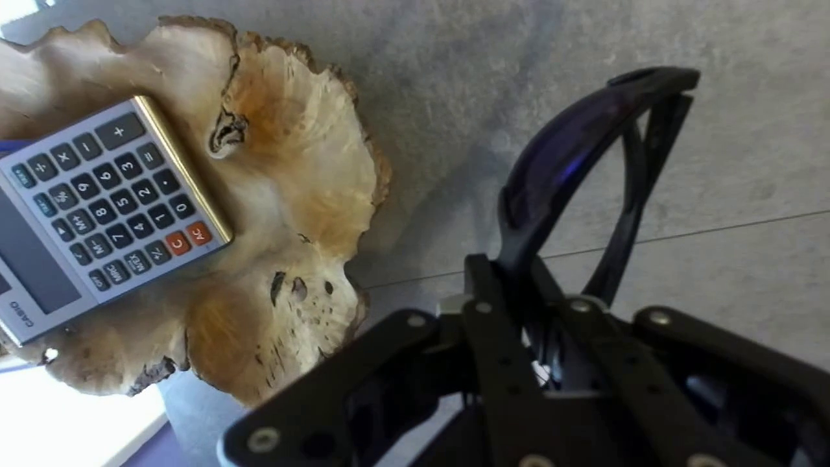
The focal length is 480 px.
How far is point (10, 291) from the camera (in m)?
0.297
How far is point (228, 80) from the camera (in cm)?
24.4
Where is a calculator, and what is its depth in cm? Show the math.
Position in the image: (111, 216)
Edges: (47, 136), (123, 294)
Span in pixels = √((123 − 47)² + (294 − 136)²) = 175 px
Real span ≈ 10.6 cm
Distance = focal length × real span ÷ span in pixels = 480 × 10.6 ÷ 175 = 29.1 cm
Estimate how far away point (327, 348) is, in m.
0.287
